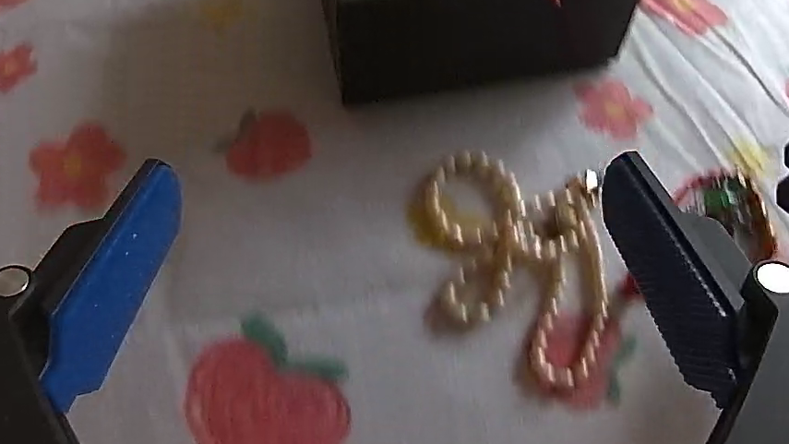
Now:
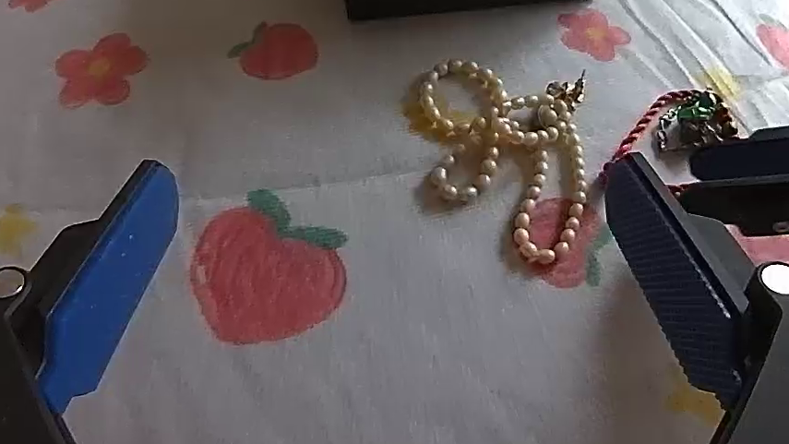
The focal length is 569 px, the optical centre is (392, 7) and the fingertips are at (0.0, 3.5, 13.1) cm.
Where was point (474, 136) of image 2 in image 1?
[485, 245]
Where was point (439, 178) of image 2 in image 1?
[448, 296]
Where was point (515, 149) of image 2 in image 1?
[530, 259]
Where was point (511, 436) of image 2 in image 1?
out of view
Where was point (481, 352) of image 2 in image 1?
out of view
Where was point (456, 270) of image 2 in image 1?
[467, 397]
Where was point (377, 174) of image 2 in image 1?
[381, 292]
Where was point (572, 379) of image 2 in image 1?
out of view
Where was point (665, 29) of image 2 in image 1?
[690, 95]
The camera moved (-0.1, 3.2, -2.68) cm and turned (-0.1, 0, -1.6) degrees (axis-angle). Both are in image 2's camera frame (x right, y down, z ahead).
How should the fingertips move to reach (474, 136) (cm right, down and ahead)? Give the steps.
In image 1: (485, 245)
Lens distortion: too large to triangulate
Depth by eye ≈ 19.9 cm
Right of the camera = (x - centre x) * depth / focal length = (474 - 392) * 19.9 / 569 = 2.9 cm
Down from the camera = (y - centre y) * depth / focal length = (136 - 7) * 19.9 / 569 = 4.5 cm
Offset = (right, down, depth) - fingertips = (2.9, 4.5, 19.9) - (0.0, 3.5, 13.1) = (2.9, 1.0, 6.8) cm
Is that point where the fingertips would close? no
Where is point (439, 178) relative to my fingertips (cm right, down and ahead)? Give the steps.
In image 1: (448, 296)
Lens distortion: too large to triangulate
Depth by eye ≈ 18.5 cm
Right of the camera ≈ 1.6 cm
Down from the camera ≈ 5.8 cm
Offset = (right, down, depth) - fingertips = (1.6, 5.8, 18.5) - (0.0, 3.5, 13.1) = (1.6, 2.3, 5.4) cm
Is that point where the fingertips would close? no
